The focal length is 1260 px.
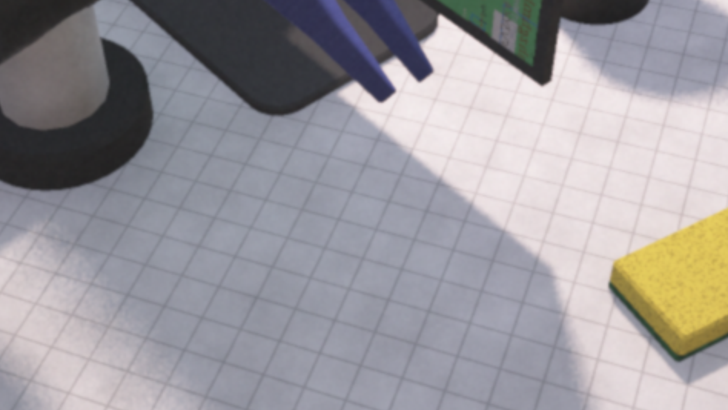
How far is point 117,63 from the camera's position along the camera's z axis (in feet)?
2.859

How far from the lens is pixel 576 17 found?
94.7 centimetres

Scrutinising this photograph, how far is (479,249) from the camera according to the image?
2.642 ft

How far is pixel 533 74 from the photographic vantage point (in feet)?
2.462

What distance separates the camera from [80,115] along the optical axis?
32.73 inches

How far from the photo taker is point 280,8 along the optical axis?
1.771ft

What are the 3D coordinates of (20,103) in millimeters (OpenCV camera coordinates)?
(-225, -66, 814)

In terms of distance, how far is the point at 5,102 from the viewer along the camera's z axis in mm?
823

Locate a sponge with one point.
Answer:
[711, 280]

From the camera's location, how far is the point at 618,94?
0.899 meters

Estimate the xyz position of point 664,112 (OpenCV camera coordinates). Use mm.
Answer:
(206, -64, 887)
